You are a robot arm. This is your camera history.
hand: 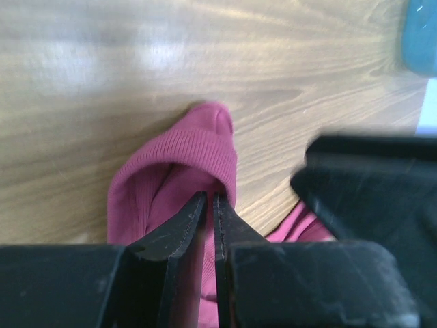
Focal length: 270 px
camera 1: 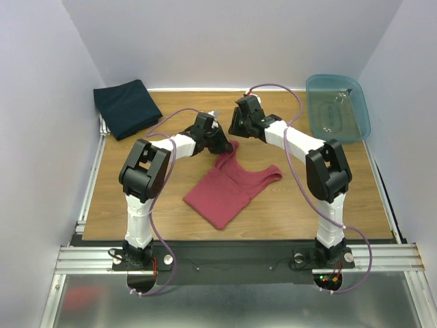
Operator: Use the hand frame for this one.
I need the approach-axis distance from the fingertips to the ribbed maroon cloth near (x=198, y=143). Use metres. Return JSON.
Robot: {"estimate_m": 0.005}
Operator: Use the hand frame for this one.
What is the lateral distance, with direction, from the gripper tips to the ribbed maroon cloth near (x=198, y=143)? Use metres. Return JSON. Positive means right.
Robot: {"right_m": -0.004}
